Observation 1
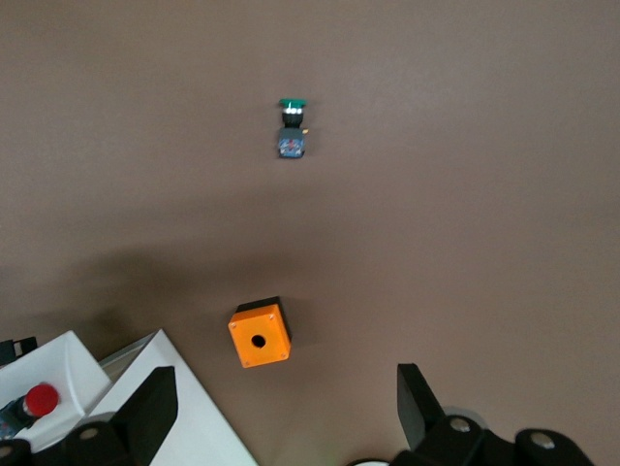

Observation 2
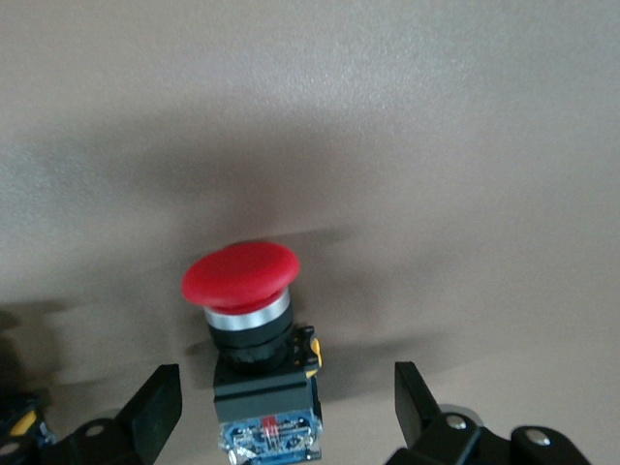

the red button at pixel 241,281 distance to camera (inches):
4.8
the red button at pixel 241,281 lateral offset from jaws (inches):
left: 0.5
